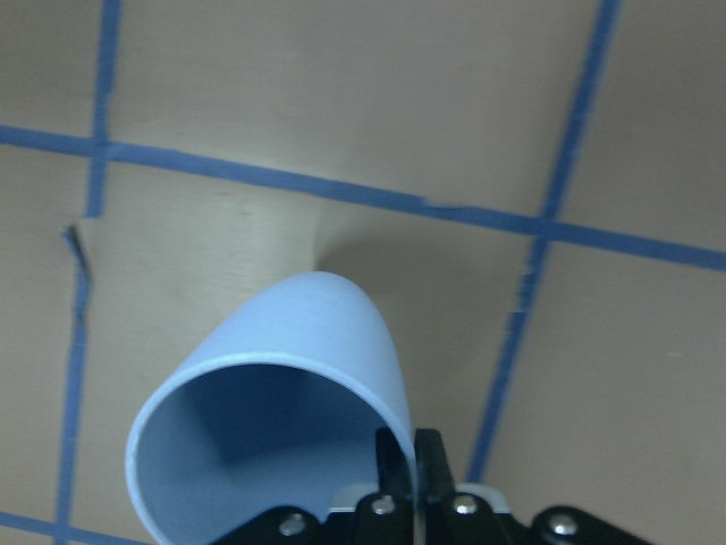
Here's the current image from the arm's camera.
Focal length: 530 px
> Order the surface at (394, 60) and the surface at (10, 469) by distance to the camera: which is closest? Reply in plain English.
Pretty sure it's the surface at (394, 60).
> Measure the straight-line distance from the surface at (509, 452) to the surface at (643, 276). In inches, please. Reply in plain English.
Approximately 4.7 inches.
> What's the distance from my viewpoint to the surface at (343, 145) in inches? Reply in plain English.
Roughly 10.6 inches from the viewpoint.
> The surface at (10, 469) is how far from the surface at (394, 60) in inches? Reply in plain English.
~12.8 inches
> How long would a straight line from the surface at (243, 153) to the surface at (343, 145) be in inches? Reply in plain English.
I'd say 2.0 inches.
